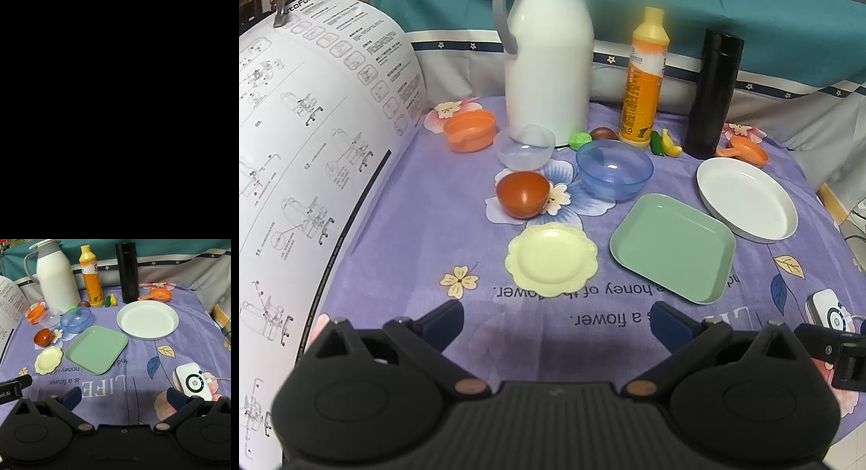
### What's the camera's distance to the green square plate seen at (96, 349)? Give it in mm. Answer in a sentence.
The distance from the camera to the green square plate seen at (96, 349) is 350 mm.

### Need depth of the red-brown bowl seen at (42, 337) from the camera. Give it in mm. Answer in a sentence.
The camera's distance to the red-brown bowl seen at (42, 337) comes out to 400 mm.

### Tell me the distance from the viewpoint to the pale yellow scalloped plate seen at (48, 360). Give it in mm. Answer in a sentence.
Looking through the camera, the pale yellow scalloped plate seen at (48, 360) is about 350 mm away.

### Roughly how far is the white round plate seen at (147, 321) from the red-brown bowl seen at (42, 337) in the actual scene? Give it in mm. Answer in a sentence.
The distance from the white round plate seen at (147, 321) to the red-brown bowl seen at (42, 337) is 350 mm.

### Is distance camera to the white round plate seen at (147, 321) smaller than 200 mm? Answer yes or no.
no

### What's the range from the camera to pixel (13, 367)? Give it in mm. Answer in a sentence.
Seen from the camera, pixel (13, 367) lies at a depth of 358 mm.

### Measure the straight-line distance from the green square plate seen at (96, 349) to the pale yellow scalloped plate seen at (48, 360). Give it in mm. Answer in a sentence.
The distance of the green square plate seen at (96, 349) from the pale yellow scalloped plate seen at (48, 360) is about 147 mm.

